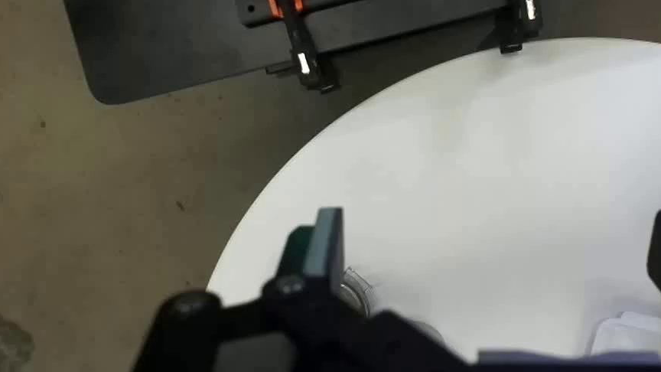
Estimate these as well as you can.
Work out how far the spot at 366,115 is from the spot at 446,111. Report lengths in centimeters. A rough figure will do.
approx. 9cm
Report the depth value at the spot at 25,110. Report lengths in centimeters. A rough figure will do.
approx. 150cm
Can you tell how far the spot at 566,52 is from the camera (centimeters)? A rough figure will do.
approx. 58cm
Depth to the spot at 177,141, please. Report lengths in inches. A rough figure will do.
approx. 57in
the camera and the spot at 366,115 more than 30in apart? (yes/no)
no
